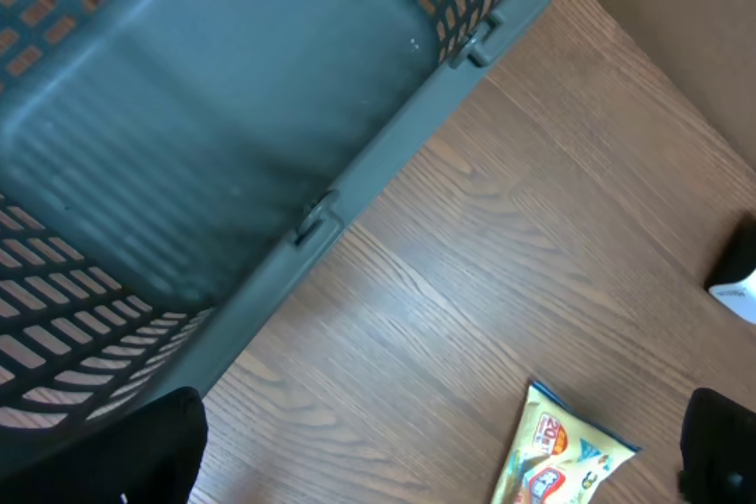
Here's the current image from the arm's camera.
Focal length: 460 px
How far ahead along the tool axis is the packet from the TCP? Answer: 26.5 cm
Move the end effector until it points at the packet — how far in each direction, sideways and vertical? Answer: Right 13.7 cm, down 32.8 cm
